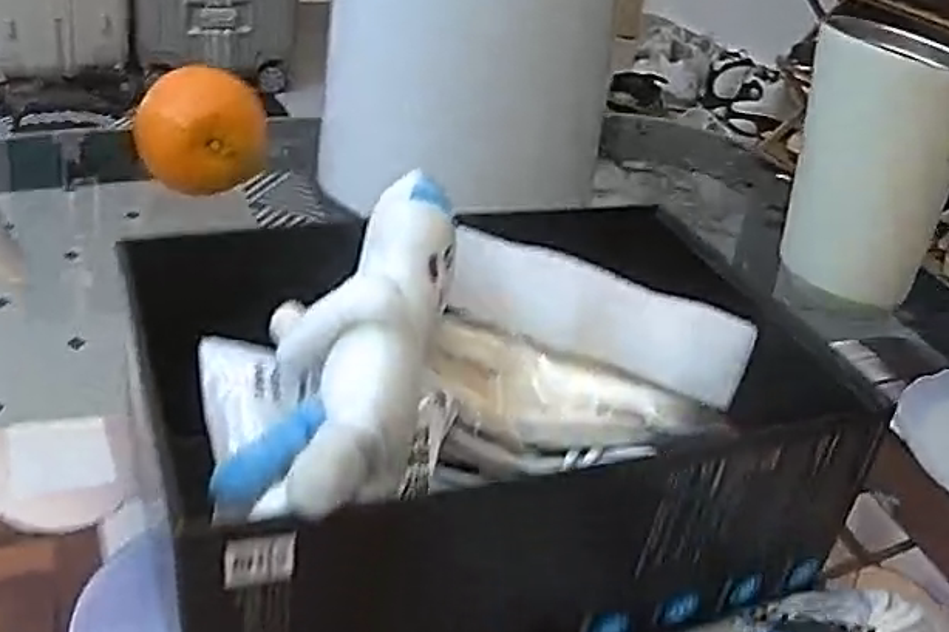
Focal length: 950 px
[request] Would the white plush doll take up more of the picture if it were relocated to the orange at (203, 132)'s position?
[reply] no
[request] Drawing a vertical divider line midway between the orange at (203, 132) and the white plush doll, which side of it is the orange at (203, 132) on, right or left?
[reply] left
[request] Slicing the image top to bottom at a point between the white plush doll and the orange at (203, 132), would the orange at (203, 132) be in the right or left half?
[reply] left
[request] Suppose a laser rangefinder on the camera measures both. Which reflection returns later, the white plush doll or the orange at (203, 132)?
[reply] the orange
